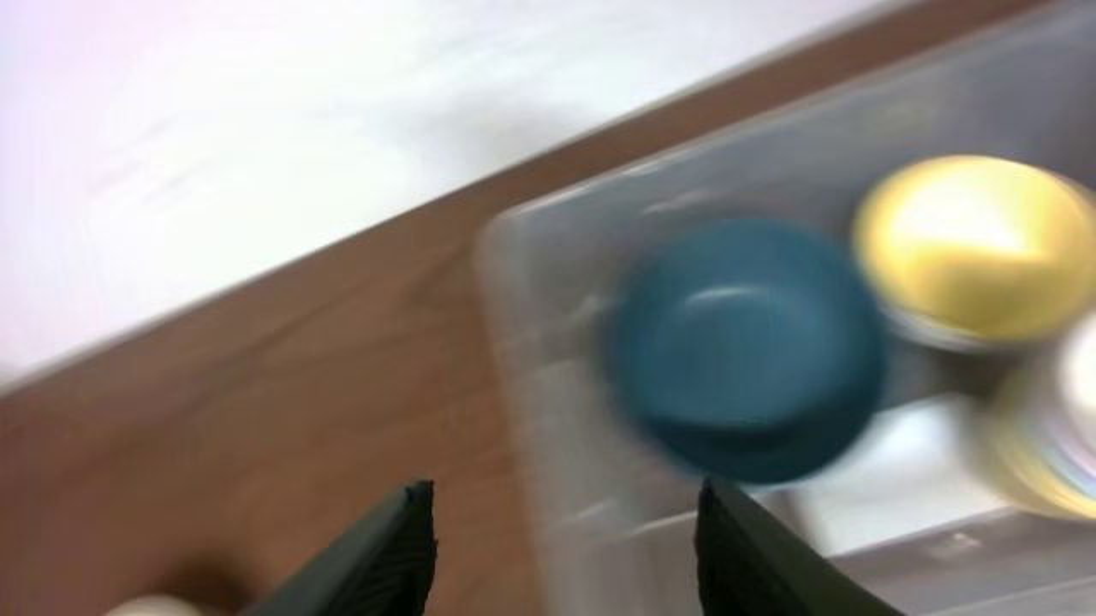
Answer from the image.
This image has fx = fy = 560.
width of the blue bowl @ (750, 348)?

15.8 centimetres

Find the distance between the blue bowl @ (750, 348) and the camera.

35.7 centimetres

How much is the distance from the yellow bowl @ (976, 240) to the blue bowl @ (750, 348)?

16.1 centimetres

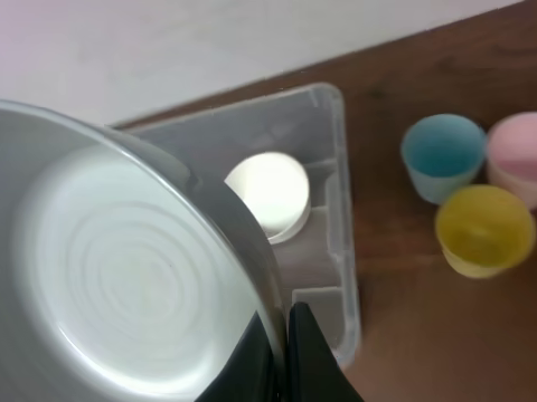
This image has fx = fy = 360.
width of the blue cup @ (442, 156)?

7.9 centimetres

Find the distance between the blue cup @ (442, 156) and the camera.

38.4 centimetres

How much is the distance from the pink cup @ (536, 156) to the blue cup @ (442, 156)?

8.4 centimetres

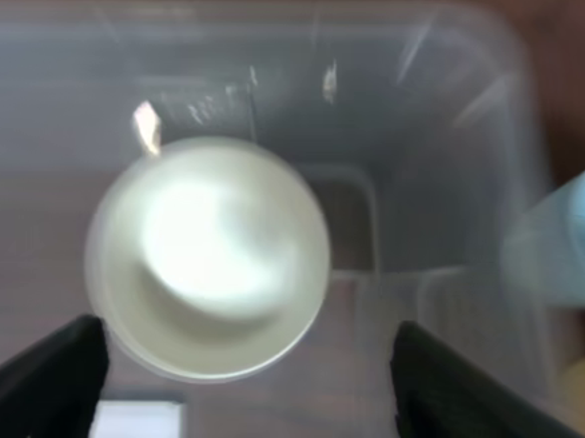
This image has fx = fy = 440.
width of the white bowl?

11.7 centimetres

Find the distance between the white bowl and the camera.

22.9 centimetres

